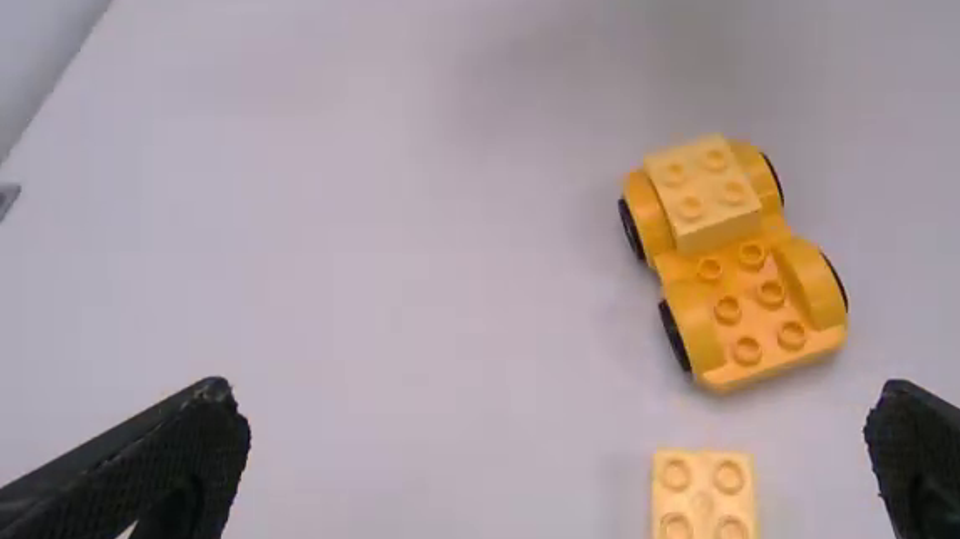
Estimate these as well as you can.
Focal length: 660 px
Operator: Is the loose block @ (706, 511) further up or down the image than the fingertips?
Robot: Down.
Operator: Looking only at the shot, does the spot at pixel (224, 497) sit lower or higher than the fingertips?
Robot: Lower.
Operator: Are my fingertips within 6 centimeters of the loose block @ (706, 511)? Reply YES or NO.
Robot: NO.
